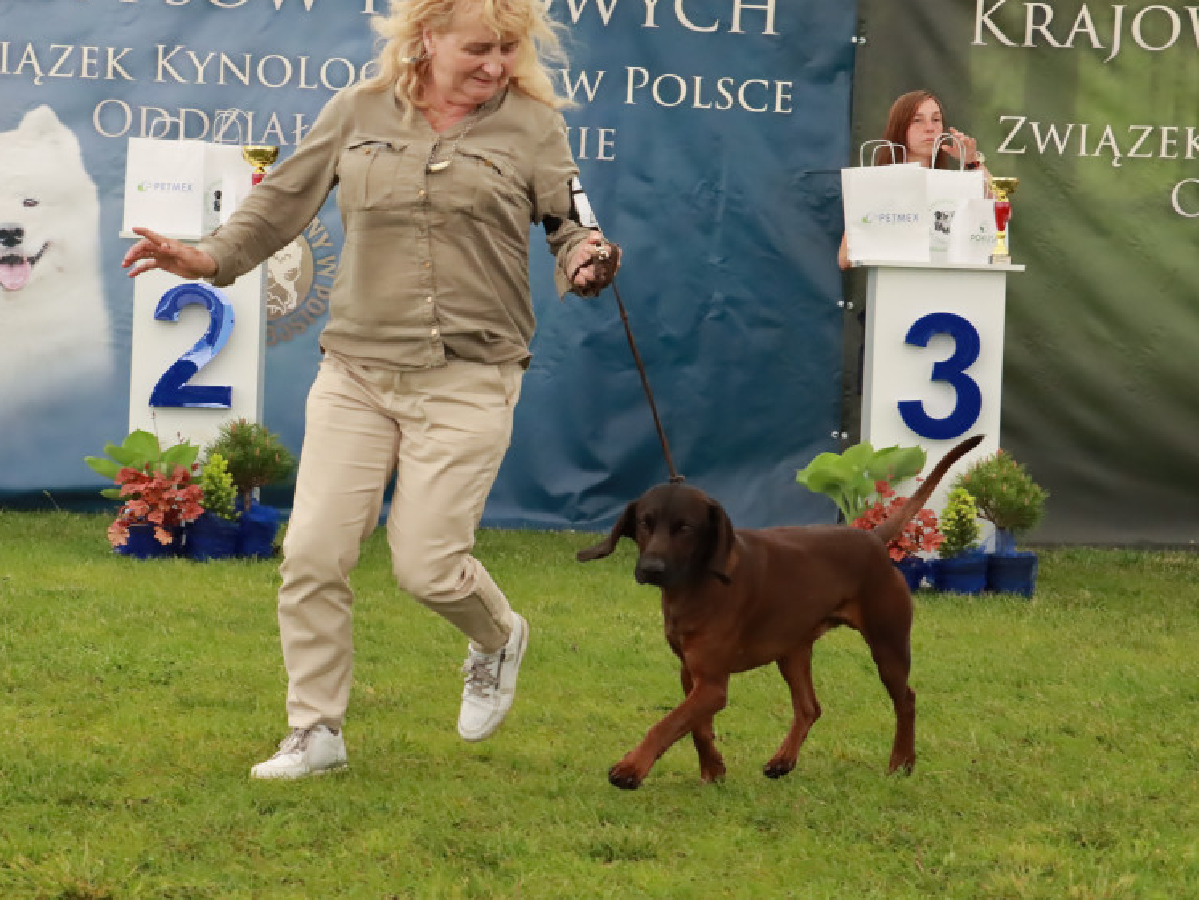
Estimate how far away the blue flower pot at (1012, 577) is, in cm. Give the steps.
Endpoints: (987, 574), (1037, 574)
Real size ≈ 19.1 cm
Size in the image = 1037 - 987 = 50 px
Focal length ≈ 1770 px
Depth = focal length × real size / size in the image = 1770 × 19.1 / 50 = 676.1 cm
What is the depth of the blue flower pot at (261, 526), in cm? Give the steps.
Endpoints: (257, 501), (257, 558)
Real size ≈ 22.7 cm
Size in the image = 558 - 501 = 57 px
Depth = focal length × real size / size in the image = 1770 × 22.7 / 57 = 704.9 cm
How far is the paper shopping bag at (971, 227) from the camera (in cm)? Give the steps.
Endpoints: (971, 199), (971, 264)
Real size ≈ 25.5 cm
Size in the image = 264 - 199 = 65 px
Depth = focal length × real size / size in the image = 1770 × 25.5 / 65 = 694.4 cm
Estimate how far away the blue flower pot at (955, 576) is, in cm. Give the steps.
Endpoints: (929, 572), (987, 572)
Real size ≈ 21.9 cm
Size in the image = 987 - 929 = 58 px
Depth = focal length × real size / size in the image = 1770 × 21.9 / 58 = 668.3 cm
